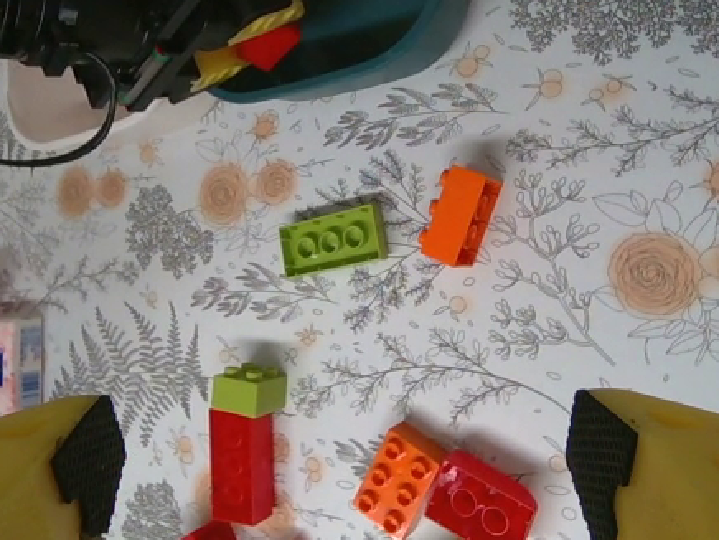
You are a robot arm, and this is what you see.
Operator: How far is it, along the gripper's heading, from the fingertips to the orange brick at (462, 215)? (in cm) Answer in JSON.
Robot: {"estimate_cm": 20.9}
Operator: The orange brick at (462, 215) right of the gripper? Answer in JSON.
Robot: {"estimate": true}
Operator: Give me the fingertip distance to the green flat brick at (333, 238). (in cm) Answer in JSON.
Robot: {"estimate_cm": 28.3}
